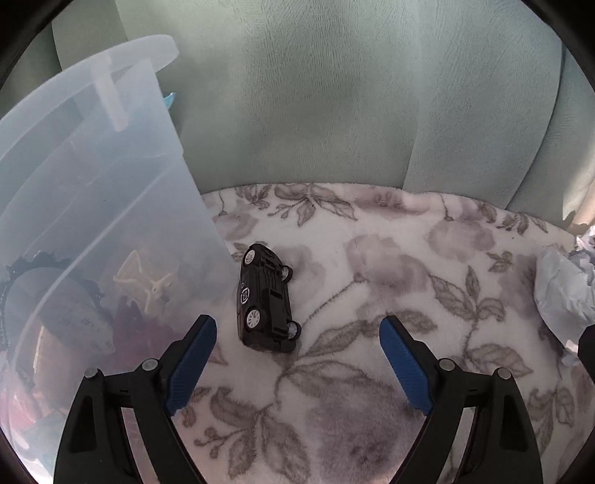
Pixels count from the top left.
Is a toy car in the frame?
yes
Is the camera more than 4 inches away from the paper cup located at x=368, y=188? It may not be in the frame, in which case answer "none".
none
